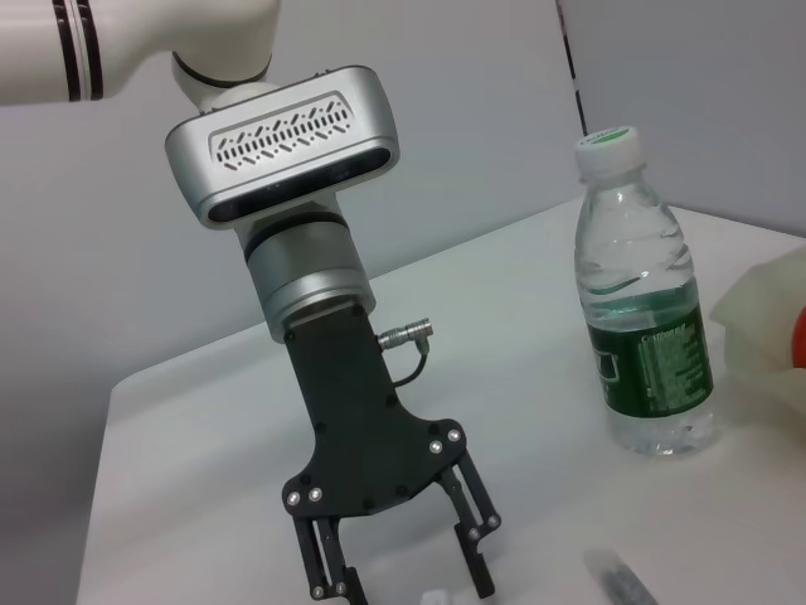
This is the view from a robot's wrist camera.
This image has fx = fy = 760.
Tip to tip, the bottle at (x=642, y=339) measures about 7.0 in.
